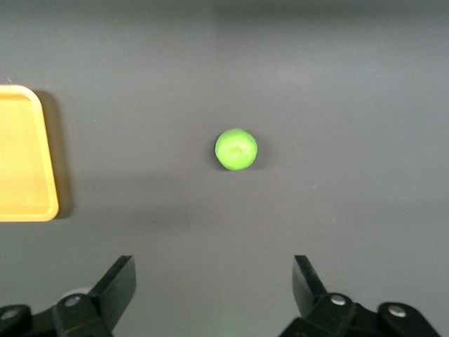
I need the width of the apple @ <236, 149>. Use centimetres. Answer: 7.6
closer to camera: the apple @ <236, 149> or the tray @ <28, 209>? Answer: apple
